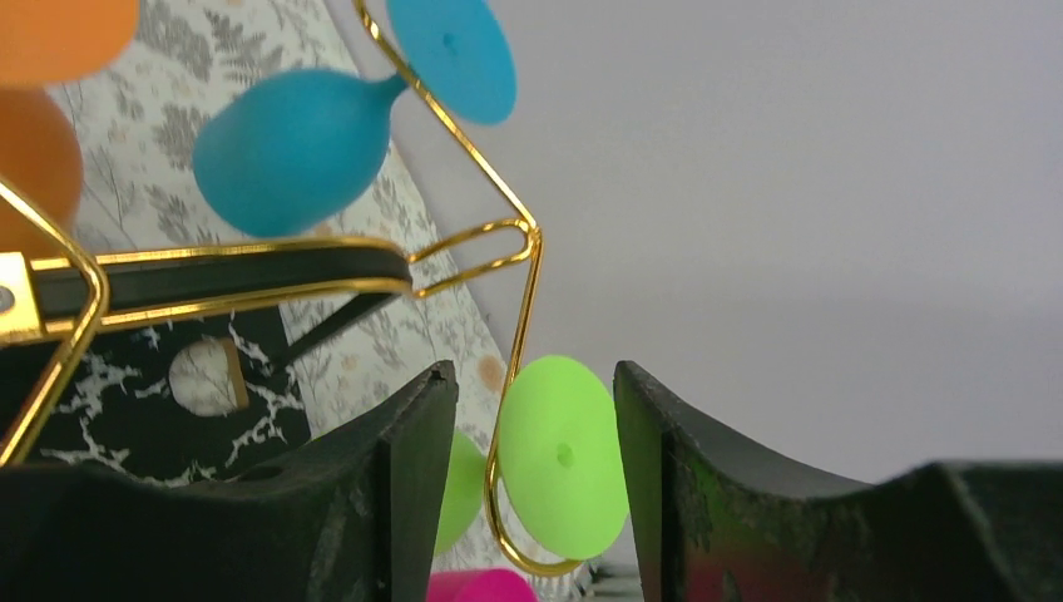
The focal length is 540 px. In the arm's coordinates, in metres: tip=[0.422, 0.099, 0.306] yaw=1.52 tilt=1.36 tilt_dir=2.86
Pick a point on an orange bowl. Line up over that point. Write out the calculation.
Orange bowl: pixel (64, 36)
Where the gripper would land: (190, 460)
Offset right in the picture ≈ -0.115 m
Offset up in the picture ≈ 0.080 m
Picture right, in the arm's axes = (cos(yaw), sin(yaw)) = (cos(1.52), sin(1.52)) = (0.051, 0.999)
Picture up, in the arm's axes = (-sin(yaw), cos(yaw)) = (-0.999, 0.051)
Move = offset right × picture right + offset up × picture up = -0.115 × (0.051, 0.999) + 0.080 × (-0.999, 0.051) = (-0.086, -0.111) m
Goal = tip + move = (0.422, 0.099) + (-0.086, -0.111) = (0.336, -0.012) m
Length of the move = √((-0.086)² + (-0.111)²) = 0.140 m
Lined up to begin with (within 0.02 m)? 0.140 ≥ 0.02, so no
